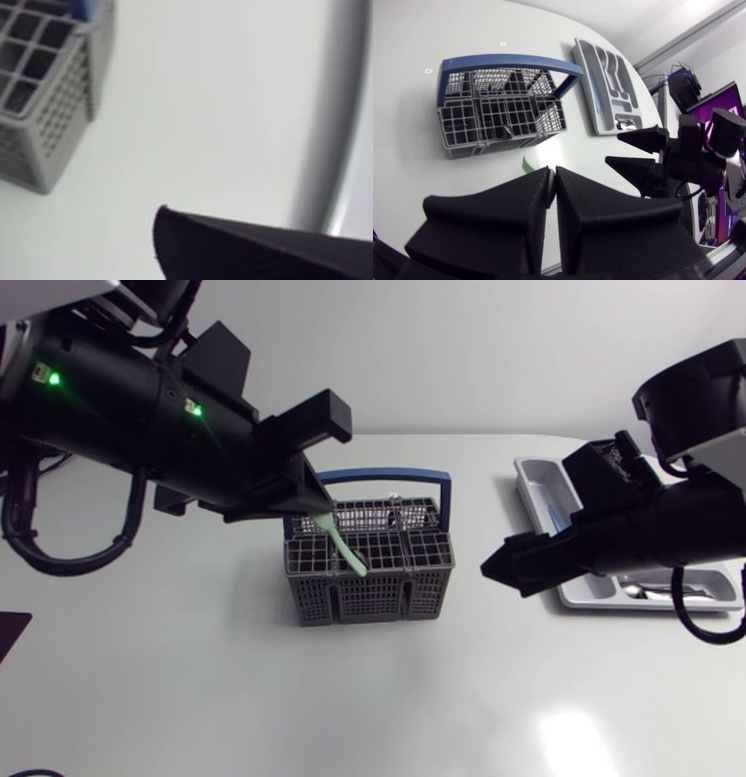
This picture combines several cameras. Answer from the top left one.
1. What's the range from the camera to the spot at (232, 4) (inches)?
Approximately 15in.
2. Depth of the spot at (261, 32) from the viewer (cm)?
It's roughly 38cm from the lens.
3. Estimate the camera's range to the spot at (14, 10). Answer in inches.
Its depth is about 8in.
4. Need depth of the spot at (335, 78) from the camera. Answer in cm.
Roughly 38cm from the viewpoint.
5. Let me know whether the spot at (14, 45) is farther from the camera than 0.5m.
No
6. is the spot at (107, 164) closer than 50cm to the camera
Yes
